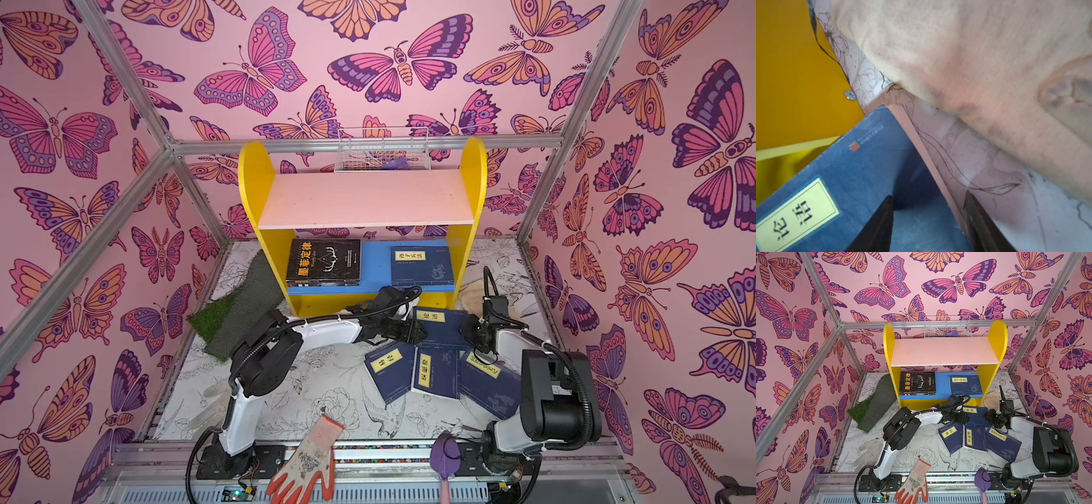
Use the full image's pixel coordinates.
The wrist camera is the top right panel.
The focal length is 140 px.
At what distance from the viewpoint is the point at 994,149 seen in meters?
0.086

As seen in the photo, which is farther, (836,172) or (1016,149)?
(836,172)

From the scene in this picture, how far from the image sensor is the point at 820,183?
10.8 centimetres

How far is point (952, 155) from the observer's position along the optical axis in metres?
0.099

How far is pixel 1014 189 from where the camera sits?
0.083 meters

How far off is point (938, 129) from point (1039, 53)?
0.067 metres

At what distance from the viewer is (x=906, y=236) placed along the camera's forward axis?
0.096 metres

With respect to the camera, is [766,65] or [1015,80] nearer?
[1015,80]

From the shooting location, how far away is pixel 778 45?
0.345 feet

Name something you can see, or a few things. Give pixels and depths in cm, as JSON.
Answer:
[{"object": "beige fabric glove", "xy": [992, 76], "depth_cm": 7.5}]

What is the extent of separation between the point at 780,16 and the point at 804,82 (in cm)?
6.3

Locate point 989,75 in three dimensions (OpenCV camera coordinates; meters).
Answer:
(0.035, -0.026, 0.075)

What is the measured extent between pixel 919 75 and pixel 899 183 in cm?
6.7

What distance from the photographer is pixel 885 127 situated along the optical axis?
92 millimetres

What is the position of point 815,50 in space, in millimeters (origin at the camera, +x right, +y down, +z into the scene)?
(-97, -63, 128)

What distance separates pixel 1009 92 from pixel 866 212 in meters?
0.116

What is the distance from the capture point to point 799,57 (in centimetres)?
11.3
